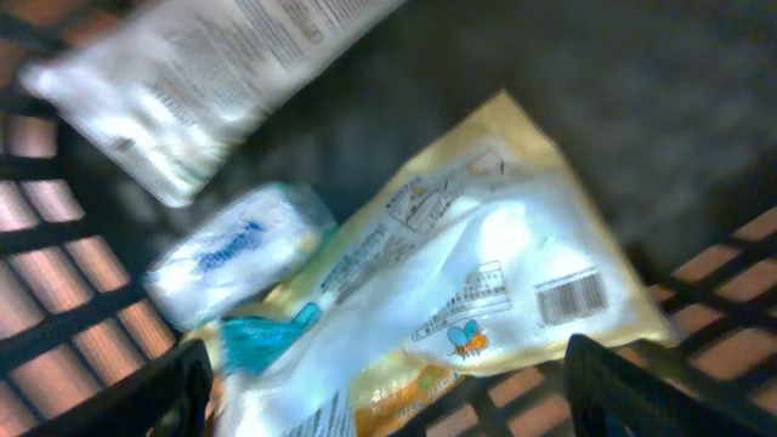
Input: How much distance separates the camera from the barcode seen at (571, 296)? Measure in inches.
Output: The depth is 6.3 in.
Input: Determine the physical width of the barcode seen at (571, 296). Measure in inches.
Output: Probably around 0.7 in.
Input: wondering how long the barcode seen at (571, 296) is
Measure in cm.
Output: around 2.8 cm
